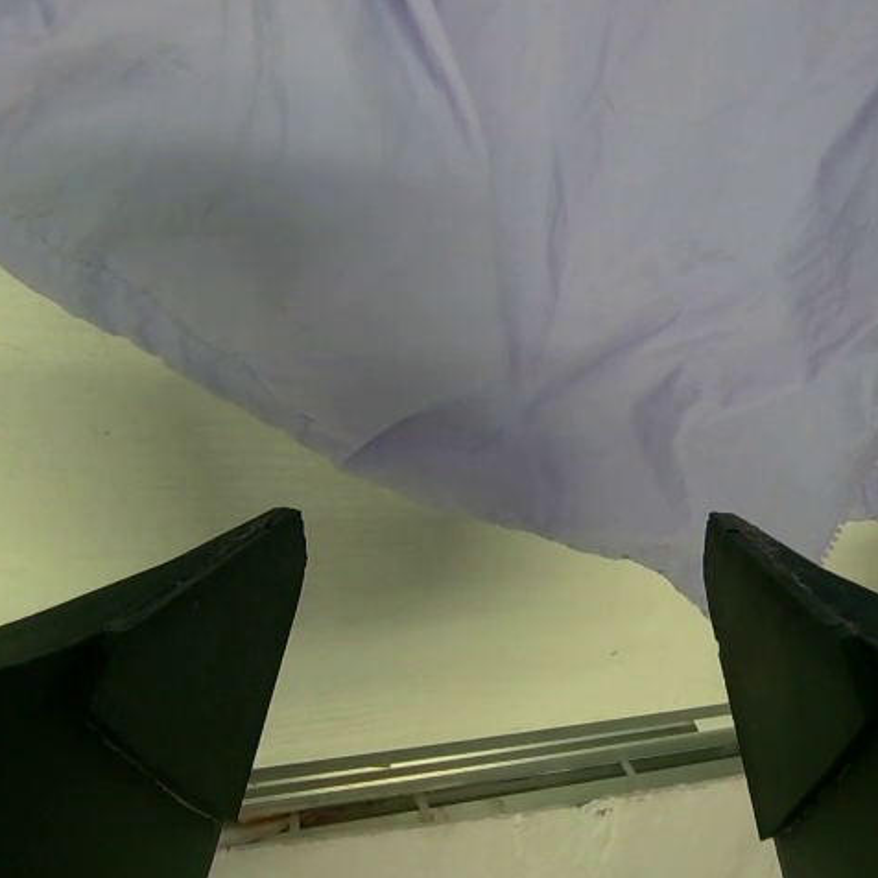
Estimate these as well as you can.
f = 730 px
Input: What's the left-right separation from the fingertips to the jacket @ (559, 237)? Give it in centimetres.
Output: 1.4 centimetres to the right
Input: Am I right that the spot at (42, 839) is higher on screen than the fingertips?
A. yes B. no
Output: B. no
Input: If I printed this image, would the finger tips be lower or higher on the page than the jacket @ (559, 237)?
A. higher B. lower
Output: B. lower
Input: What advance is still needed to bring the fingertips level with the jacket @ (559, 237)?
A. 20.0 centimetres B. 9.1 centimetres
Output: B. 9.1 centimetres
